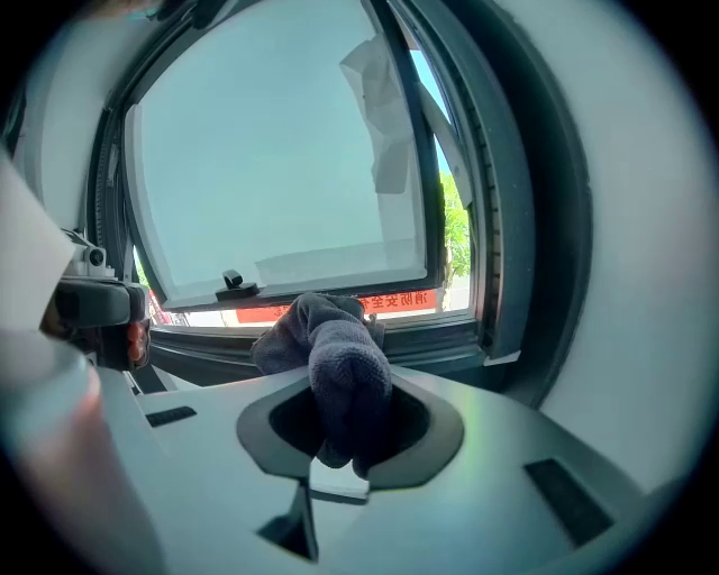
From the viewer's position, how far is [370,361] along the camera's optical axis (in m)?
0.077

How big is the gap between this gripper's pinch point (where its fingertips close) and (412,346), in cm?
6.1

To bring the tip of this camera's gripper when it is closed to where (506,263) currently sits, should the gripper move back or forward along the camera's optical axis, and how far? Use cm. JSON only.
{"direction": "back", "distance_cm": 2.4}

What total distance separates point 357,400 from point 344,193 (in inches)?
10.85

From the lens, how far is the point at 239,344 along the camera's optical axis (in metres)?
0.162

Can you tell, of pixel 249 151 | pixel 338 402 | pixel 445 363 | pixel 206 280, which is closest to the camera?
pixel 338 402

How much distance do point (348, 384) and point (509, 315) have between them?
0.111m

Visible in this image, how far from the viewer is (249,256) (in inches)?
12.61

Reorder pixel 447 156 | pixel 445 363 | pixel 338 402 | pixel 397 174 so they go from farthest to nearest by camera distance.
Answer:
pixel 397 174 → pixel 447 156 → pixel 445 363 → pixel 338 402

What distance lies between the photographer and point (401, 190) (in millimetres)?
190

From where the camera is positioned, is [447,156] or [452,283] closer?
[447,156]

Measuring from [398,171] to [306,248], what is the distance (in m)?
0.202

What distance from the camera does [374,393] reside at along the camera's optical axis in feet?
0.248

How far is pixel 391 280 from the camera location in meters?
0.271

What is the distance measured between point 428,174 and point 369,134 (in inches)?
4.27

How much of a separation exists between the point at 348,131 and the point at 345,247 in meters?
0.194

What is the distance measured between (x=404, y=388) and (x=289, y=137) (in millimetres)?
362

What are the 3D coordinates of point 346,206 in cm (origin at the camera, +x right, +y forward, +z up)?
(-1.7, 26.7, 12.6)

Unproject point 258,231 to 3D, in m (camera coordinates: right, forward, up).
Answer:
(-0.191, 0.298, 0.098)

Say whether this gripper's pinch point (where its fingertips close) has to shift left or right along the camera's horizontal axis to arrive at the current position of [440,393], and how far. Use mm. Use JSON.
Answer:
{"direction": "right", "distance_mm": 47}

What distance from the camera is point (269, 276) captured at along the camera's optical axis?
1.095 feet

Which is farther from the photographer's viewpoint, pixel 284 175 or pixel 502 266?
pixel 284 175

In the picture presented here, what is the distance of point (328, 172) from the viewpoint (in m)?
0.247

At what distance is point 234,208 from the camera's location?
0.282m

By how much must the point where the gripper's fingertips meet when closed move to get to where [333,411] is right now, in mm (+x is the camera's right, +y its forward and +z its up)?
(-5, -32, -14)

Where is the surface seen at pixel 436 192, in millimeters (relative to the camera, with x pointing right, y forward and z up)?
(110, 205, 124)

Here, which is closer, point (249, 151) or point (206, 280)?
point (249, 151)
